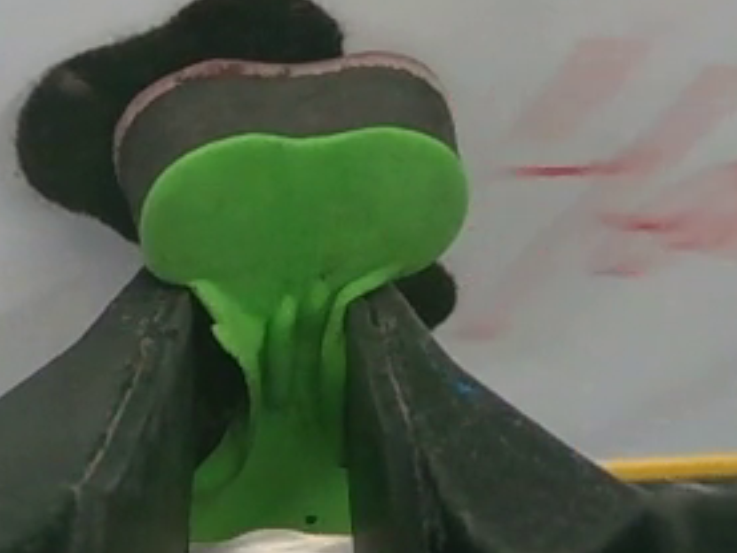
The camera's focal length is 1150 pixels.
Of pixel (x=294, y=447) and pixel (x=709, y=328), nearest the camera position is pixel (x=294, y=447).
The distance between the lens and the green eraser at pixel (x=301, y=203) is 12.0cm.
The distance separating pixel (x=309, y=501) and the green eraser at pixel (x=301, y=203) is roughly 4.1cm.
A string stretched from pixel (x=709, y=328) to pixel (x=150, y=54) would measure 10.3cm.
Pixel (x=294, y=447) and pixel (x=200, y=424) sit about 1.2cm from each other.
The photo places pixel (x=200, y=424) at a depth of 13.2cm.
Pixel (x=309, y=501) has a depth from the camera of 14.2cm.
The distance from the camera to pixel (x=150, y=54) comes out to 11.9cm.
